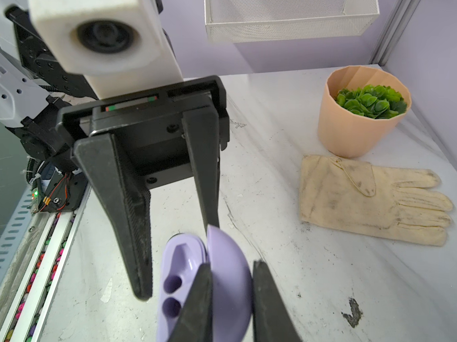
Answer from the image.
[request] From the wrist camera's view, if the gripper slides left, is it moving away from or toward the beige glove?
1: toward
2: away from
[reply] 2: away from
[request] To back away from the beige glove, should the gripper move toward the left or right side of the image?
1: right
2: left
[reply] 2: left
